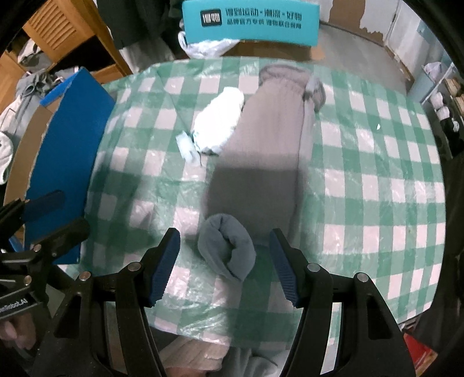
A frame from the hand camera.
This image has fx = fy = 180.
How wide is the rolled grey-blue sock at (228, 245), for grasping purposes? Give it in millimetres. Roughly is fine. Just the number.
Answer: 47
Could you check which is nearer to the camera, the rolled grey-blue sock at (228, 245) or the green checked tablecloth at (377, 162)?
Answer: rolled grey-blue sock
